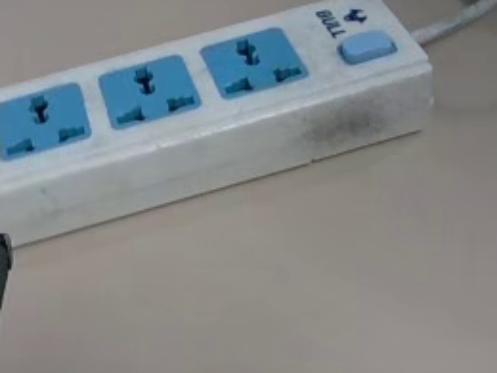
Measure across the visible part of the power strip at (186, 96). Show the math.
Physical size ≈ 6.1 cm
Edges: (172, 43), (212, 189)
Size in pixels = √((212 − 172)² + (189 − 43)²) = 151 px
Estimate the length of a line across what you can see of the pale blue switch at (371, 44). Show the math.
Physical size ≈ 1.9 cm
Edges: (340, 54), (390, 39)
Size in pixels = √((390 − 340)² + (54 − 39)²) = 52 px
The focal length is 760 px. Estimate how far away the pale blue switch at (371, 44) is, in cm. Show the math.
Depth = focal length × physical size ÷ size in pixels = 760 × 1.9 ÷ 52 = 27.8 cm
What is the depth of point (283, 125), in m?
0.276
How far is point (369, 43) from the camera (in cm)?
27.9
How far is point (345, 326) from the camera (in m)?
0.244
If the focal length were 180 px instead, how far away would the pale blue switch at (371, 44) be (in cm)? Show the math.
Depth = focal length × physical size ÷ size in pixels = 180 × 1.9 ÷ 52 = 6.6 cm
